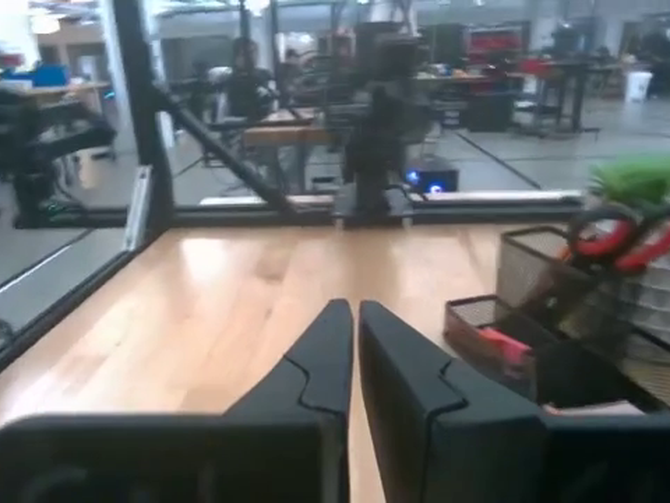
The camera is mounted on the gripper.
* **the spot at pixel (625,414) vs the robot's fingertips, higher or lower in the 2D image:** Lower
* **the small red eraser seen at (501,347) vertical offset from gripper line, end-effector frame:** Down by 14.7 centimeters
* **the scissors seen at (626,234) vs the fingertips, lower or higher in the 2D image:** Higher
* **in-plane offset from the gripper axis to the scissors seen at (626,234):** Right by 18.9 centimeters, down by 3.6 centimeters
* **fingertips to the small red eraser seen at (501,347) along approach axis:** 22.2 centimeters
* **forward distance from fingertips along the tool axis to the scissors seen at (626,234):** 18.0 centimeters
